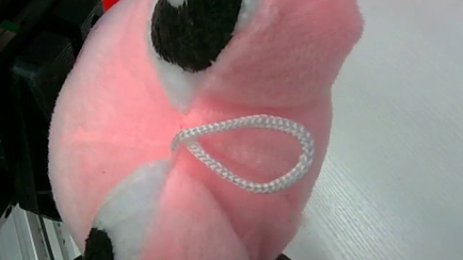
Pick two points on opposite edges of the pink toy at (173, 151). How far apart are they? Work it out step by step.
True size ≈ 6.1 cm
Edge pixels: (55, 111), (308, 197)
Size in pixels = sqrt((308 - 55)^2 + (197 - 111)^2) = 267 px
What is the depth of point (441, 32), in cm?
35.8
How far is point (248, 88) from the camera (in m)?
0.076
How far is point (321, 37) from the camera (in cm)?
7.4
